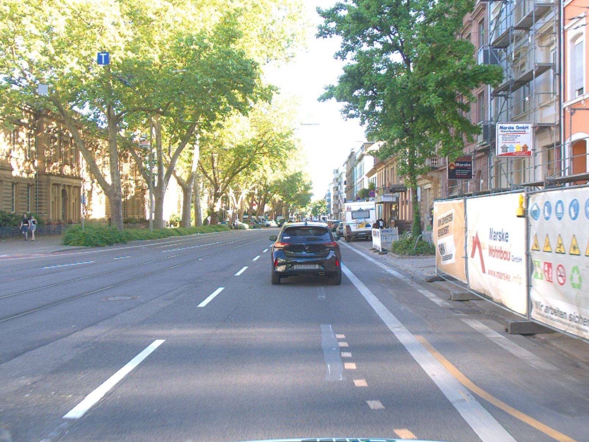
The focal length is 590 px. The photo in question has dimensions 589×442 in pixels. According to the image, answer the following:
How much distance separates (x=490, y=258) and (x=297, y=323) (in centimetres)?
376

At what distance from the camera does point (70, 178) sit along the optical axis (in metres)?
56.5

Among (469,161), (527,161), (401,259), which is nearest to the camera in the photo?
(401,259)

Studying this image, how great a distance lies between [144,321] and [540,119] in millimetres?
18673

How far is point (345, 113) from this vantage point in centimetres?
2715

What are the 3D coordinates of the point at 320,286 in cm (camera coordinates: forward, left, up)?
(1416, -63, -147)

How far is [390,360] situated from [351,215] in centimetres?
3719

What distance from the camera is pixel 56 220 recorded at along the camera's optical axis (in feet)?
179

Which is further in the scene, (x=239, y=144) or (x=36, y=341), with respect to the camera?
(x=239, y=144)

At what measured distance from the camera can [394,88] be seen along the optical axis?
2266 centimetres

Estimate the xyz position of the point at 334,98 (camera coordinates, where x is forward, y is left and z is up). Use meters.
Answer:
(25.60, -1.73, 5.02)

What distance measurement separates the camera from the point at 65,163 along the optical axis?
186ft

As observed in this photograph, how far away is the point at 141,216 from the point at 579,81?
67.1m

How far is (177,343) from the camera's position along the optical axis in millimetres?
7586

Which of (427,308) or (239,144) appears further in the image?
(239,144)

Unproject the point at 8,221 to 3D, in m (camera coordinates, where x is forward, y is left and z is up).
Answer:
(41.75, 19.70, -0.01)

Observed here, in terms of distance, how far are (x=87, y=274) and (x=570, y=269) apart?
544 inches

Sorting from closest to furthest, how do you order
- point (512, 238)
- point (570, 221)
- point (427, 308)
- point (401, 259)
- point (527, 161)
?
point (570, 221)
point (512, 238)
point (427, 308)
point (401, 259)
point (527, 161)

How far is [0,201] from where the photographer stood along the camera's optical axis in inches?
1843

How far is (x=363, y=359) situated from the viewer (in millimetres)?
6674

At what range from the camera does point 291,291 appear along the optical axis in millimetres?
13038

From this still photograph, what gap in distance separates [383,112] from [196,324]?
18.5m

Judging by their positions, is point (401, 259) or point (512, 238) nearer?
point (512, 238)
